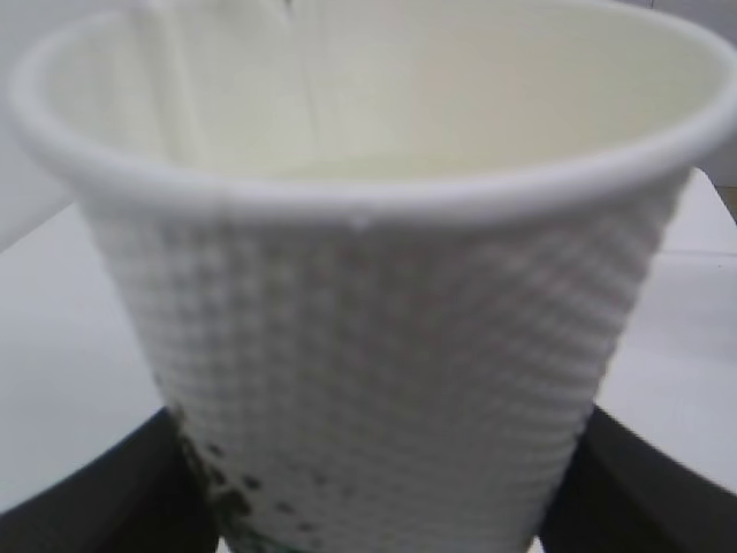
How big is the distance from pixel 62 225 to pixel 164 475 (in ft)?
1.626

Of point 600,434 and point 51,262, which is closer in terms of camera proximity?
point 600,434

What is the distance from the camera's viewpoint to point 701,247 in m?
0.415

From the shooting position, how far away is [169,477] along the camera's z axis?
2.89 inches

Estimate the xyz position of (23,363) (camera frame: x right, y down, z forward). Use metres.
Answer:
(-0.212, 0.065, 0.351)

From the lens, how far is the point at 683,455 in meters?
0.268

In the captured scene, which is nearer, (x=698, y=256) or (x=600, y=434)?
(x=600, y=434)

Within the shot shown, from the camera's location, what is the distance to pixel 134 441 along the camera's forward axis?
0.076m

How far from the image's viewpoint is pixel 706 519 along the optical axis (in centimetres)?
6.0

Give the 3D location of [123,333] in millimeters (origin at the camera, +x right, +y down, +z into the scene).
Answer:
(-157, 49, 366)

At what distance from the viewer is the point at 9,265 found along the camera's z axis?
0.450m

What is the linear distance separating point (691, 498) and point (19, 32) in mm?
566

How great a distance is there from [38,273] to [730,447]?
461 mm

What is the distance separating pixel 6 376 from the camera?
0.342 meters

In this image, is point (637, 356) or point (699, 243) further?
point (699, 243)

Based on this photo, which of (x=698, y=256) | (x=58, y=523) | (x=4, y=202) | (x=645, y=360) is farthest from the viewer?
(x=4, y=202)

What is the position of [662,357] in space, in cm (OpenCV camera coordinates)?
(16.6, 5.6, 32.2)

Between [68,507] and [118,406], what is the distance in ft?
0.906

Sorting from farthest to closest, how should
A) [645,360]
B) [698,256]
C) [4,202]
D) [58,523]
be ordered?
[4,202] > [698,256] > [645,360] > [58,523]

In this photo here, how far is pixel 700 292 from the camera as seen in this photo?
370mm

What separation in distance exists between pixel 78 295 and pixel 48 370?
0.253 feet

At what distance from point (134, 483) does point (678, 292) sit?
381 mm

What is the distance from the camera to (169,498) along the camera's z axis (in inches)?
2.89
